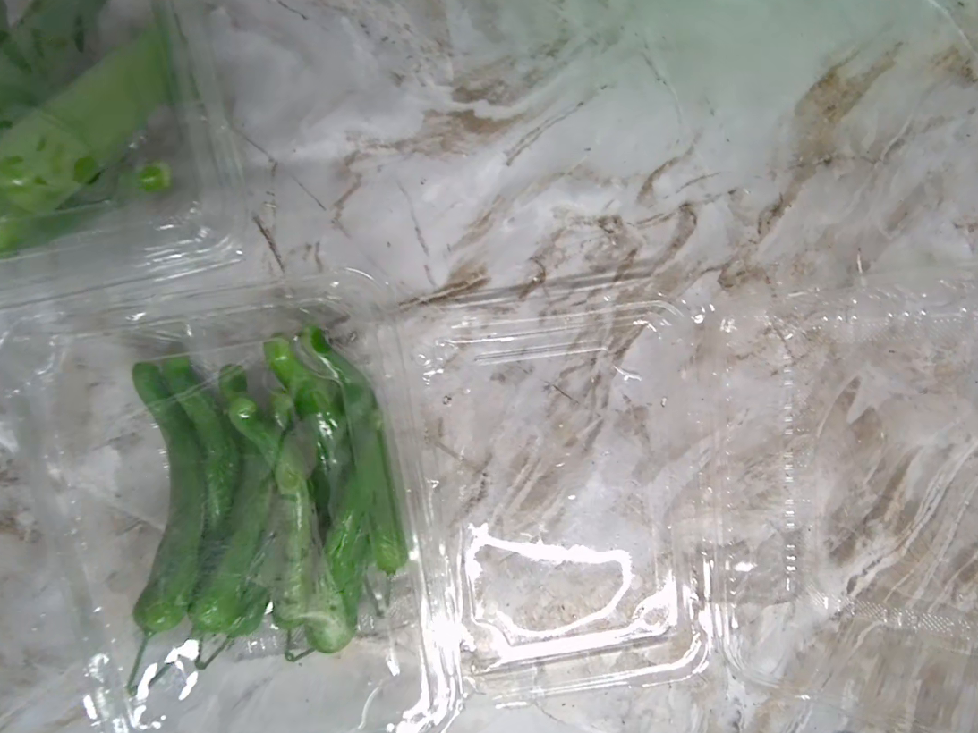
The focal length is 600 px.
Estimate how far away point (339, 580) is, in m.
0.251
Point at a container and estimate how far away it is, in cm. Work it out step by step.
Location: (278, 711)
Opposite edges: (54, 557), (428, 488)
Span in the image = √((428 − 54)² + (557 − 488)²) = 380 px
True span ≈ 16.8 cm
Depth = focal length × true span / span in the image = 600 × 16.8 / 380 = 26.5 cm
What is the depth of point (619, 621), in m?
0.303
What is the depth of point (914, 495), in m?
0.310
